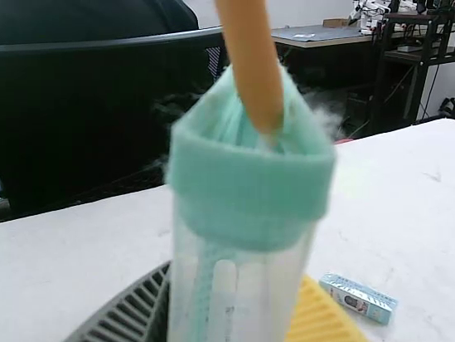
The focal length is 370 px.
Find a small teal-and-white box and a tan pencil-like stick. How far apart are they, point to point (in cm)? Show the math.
Small teal-and-white box: at (356, 296), depth ≈ 29.7 cm
Tan pencil-like stick: at (257, 56), depth ≈ 7.6 cm
Offset across the image ≈ 15.2 cm
Depth offset = 29.7 - 7.6 = 22.1 cm
Distance = √(offset across the image² + depth offset²) = √(15.2² + 22.1²) = 26.8 cm
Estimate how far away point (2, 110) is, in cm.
56.6
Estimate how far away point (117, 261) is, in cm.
36.8
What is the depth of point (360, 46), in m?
2.076
